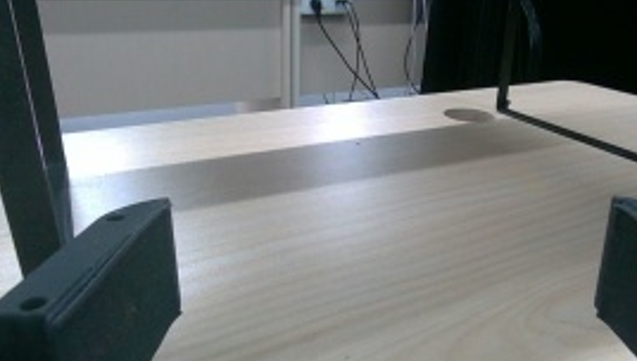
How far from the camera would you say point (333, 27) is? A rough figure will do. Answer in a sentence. Point (333, 27) is at a depth of 1.6 m.
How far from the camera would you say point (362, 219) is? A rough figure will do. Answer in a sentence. Point (362, 219) is at a depth of 0.3 m.
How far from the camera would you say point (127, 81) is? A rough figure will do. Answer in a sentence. Point (127, 81) is at a depth of 1.4 m.
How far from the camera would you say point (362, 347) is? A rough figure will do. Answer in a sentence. Point (362, 347) is at a depth of 0.2 m.
